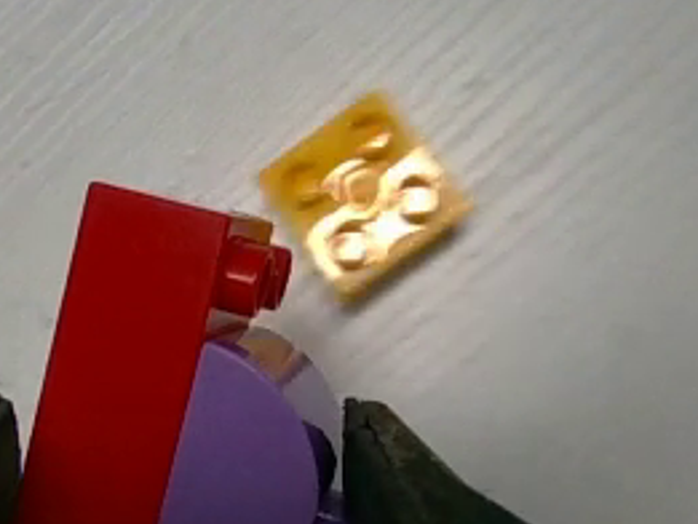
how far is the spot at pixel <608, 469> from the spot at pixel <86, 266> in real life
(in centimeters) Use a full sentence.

The real-world distance between the spot at pixel <86, 266> and the spot at pixel <608, 469> is approximately 12.6 cm.

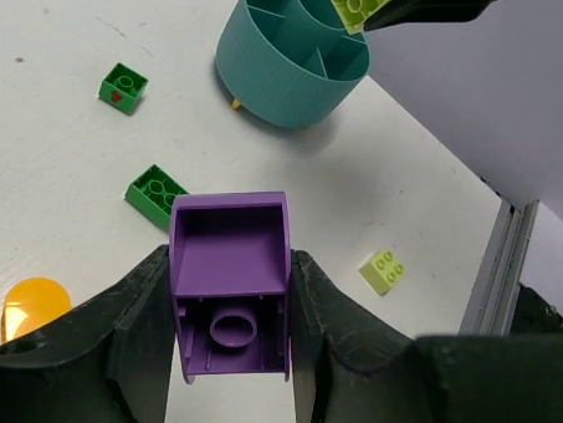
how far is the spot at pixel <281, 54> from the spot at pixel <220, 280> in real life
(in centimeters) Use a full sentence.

The real-world distance between the spot at pixel <220, 280> and the spot at pixel <281, 54> is approximately 34.5 cm.

